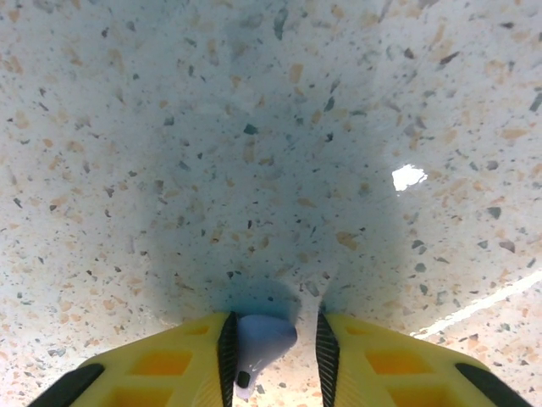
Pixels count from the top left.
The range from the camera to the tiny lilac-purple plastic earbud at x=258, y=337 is 3.2 inches.
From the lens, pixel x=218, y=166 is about 2.9 inches away.
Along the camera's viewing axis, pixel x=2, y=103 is 2.9 inches out.
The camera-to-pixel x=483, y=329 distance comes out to 3.4 inches.
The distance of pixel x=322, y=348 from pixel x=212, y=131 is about 2.3 inches.
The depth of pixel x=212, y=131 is 2.8 inches.
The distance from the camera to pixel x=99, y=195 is 3.1 inches.
